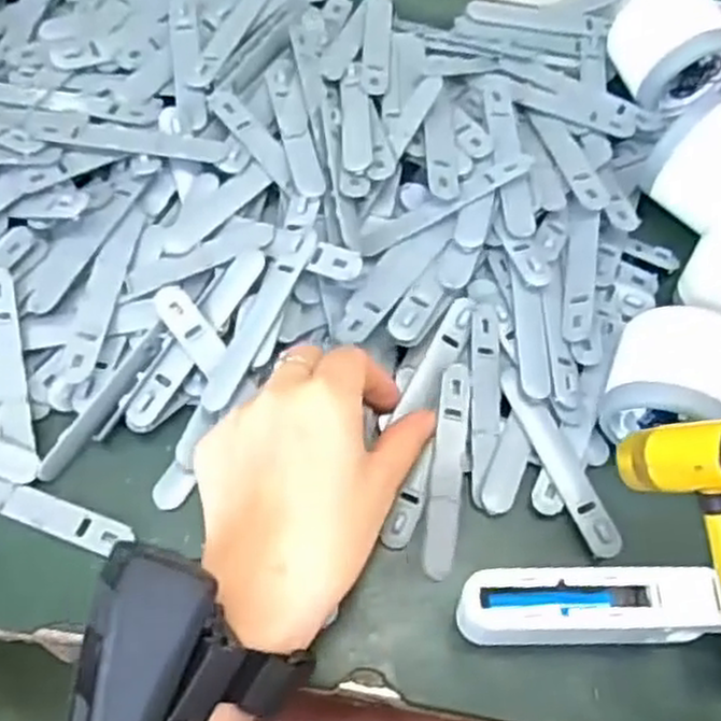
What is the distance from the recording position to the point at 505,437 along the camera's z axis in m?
0.369

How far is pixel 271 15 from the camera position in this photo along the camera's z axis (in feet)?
1.530

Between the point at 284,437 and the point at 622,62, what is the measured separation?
312mm

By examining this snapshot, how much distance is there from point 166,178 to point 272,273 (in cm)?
8.2

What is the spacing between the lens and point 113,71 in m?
0.448

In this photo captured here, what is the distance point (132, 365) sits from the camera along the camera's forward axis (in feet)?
1.212

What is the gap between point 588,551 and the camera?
34.9cm

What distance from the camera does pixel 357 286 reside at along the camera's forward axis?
1.263 ft

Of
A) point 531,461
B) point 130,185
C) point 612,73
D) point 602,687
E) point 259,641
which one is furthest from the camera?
point 612,73

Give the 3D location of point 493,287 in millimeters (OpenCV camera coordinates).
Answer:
(65, -35, 393)

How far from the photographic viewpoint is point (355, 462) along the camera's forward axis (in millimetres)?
305

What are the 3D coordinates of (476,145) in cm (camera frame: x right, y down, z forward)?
(5.9, -10.9, 41.3)

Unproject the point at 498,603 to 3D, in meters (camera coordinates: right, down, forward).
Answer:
(0.055, 0.096, 0.314)

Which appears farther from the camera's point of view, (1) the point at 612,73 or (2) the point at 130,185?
(1) the point at 612,73

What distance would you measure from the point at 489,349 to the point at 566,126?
0.470 ft

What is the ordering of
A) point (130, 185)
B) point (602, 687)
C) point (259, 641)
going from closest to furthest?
point (259, 641) < point (602, 687) < point (130, 185)

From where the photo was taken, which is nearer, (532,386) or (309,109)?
(532,386)

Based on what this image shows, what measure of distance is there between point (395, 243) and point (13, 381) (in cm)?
18.8

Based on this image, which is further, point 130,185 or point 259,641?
point 130,185

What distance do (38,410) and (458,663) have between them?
219 mm

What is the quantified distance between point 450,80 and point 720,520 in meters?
0.281

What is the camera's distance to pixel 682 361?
35.4 cm

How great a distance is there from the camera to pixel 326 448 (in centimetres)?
29.1
